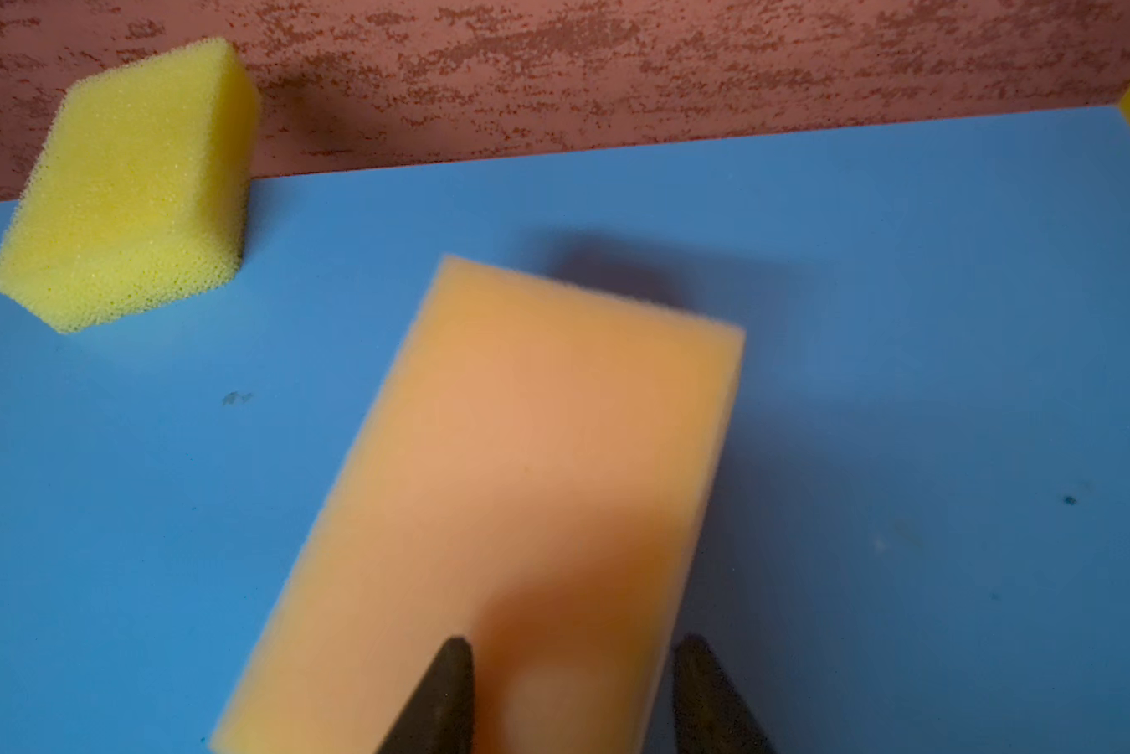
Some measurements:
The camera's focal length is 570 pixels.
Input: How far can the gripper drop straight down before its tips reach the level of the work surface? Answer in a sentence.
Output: I'd estimate 29 mm.
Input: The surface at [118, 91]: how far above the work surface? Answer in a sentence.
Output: Its height is 24 mm.
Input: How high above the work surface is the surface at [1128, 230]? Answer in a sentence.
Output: Its height is 0 mm.
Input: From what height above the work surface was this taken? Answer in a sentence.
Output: It's 134 mm up.
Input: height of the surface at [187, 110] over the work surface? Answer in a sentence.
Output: It's 24 mm up.
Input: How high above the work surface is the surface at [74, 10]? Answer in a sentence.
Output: Its height is 16 mm.
